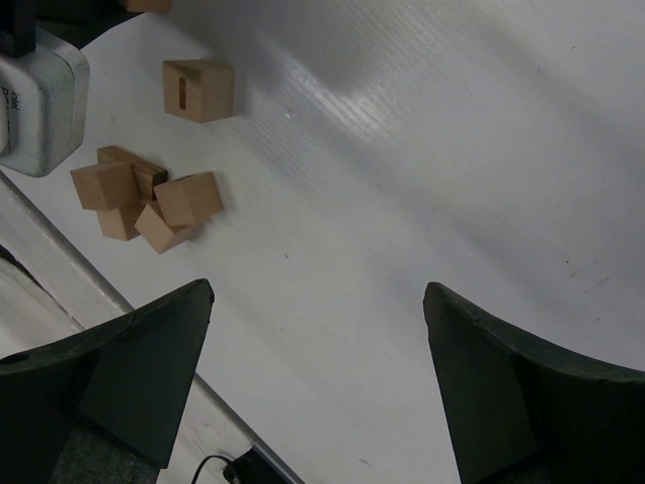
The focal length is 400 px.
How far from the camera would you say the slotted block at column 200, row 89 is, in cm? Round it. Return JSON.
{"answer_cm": 23}
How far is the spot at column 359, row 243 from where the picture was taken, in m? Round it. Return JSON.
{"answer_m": 0.25}
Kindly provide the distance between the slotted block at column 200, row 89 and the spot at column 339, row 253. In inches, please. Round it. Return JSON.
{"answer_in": 5}
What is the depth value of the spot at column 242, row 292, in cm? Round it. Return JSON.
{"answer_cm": 32}
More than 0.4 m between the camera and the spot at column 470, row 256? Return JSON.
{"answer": false}
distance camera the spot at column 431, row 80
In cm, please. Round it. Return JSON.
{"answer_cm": 20}
